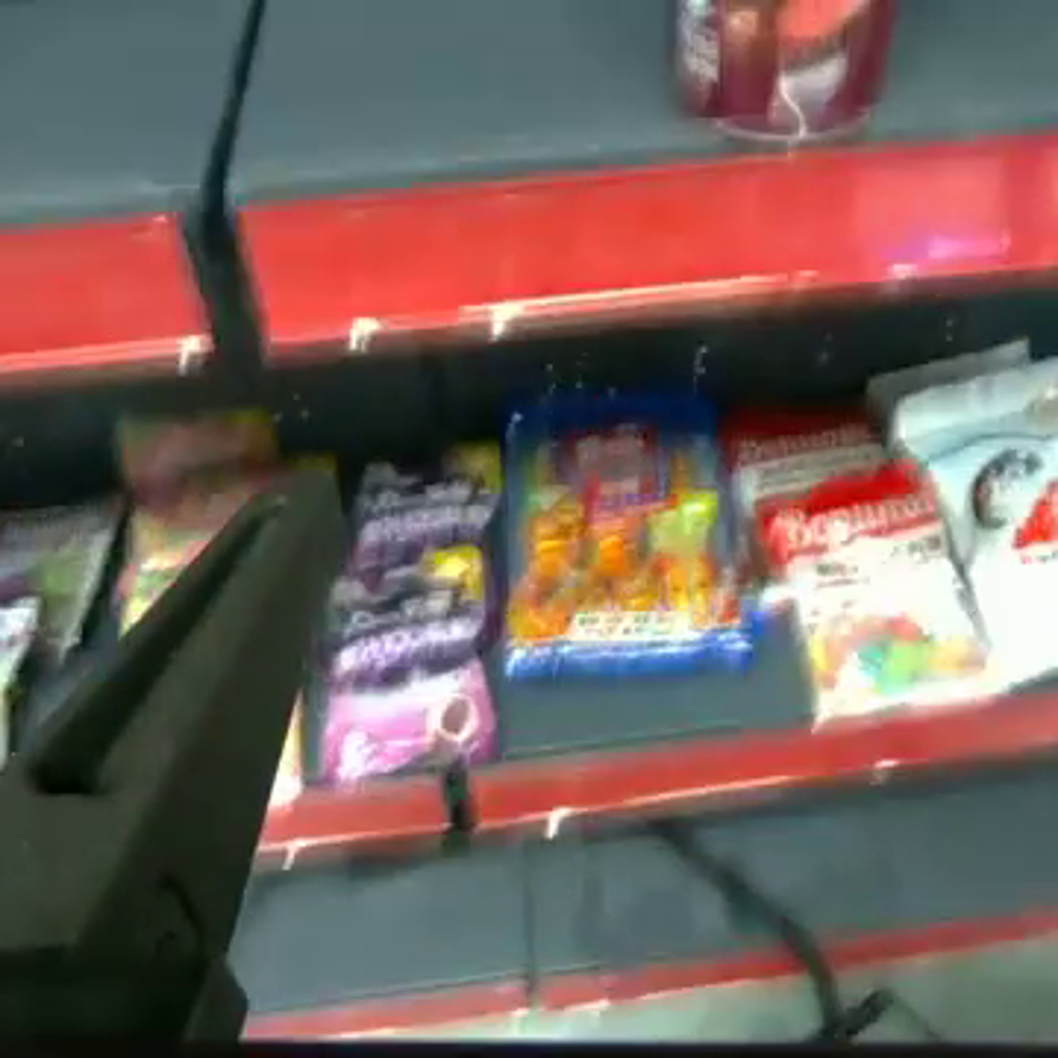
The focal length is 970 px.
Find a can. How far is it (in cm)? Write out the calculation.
Location: (780, 60)
Edges: (677, 70), (883, 70)
Apparent size = 883 - 677 = 206 px
Physical size: about 5.9 cm
Distance from the camera = focal length * physical size / apparent size = 970 * 5.9 / 206 = 27.8 cm
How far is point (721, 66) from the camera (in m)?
0.271
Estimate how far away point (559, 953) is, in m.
0.921
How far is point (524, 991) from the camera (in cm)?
90.5
